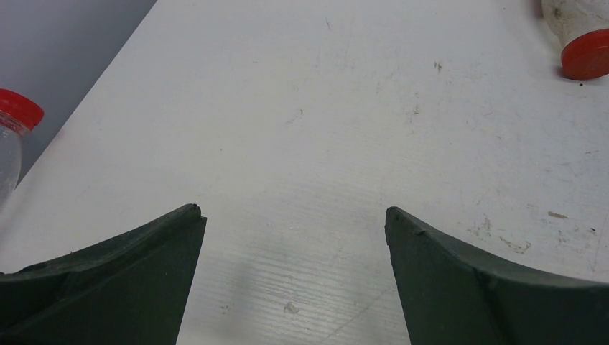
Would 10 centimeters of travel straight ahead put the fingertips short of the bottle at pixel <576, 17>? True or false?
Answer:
True.
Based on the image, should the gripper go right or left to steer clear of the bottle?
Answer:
Left.
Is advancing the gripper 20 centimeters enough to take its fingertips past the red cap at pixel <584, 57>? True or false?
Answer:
True.
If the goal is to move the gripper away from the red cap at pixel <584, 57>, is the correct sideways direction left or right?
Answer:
Left.
